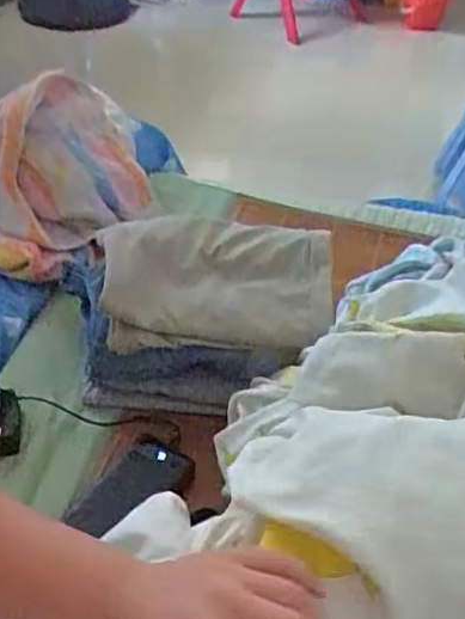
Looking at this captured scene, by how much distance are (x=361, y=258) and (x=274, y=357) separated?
38.8 cm

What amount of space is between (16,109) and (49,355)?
0.353 metres

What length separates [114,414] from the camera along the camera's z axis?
0.814 meters

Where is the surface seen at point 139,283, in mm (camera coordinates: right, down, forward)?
(-105, -28, 809)

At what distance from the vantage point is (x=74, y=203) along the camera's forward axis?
0.978 m

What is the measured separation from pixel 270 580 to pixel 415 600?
95mm

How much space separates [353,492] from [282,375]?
0.326m

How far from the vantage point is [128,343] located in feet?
2.505

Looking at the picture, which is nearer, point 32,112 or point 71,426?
point 71,426

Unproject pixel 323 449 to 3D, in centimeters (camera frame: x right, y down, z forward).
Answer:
(5.8, 9.0, 45.3)

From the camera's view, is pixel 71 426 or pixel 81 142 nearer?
pixel 71 426

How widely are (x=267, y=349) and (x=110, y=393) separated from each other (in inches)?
7.75

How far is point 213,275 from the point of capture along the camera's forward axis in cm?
80.2

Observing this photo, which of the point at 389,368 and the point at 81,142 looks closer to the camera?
the point at 389,368

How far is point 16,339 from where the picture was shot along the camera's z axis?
35.70 inches

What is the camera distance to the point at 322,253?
32.33 inches

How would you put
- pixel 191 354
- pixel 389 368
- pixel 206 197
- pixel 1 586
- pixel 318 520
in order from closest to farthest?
pixel 1 586, pixel 318 520, pixel 389 368, pixel 191 354, pixel 206 197

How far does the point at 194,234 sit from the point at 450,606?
1.683 ft

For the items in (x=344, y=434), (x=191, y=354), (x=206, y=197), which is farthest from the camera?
(x=206, y=197)

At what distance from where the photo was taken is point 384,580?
0.400 m

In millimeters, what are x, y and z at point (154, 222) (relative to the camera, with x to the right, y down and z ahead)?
(-91, -101, 848)

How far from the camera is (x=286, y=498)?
424 millimetres

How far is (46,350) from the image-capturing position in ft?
2.906
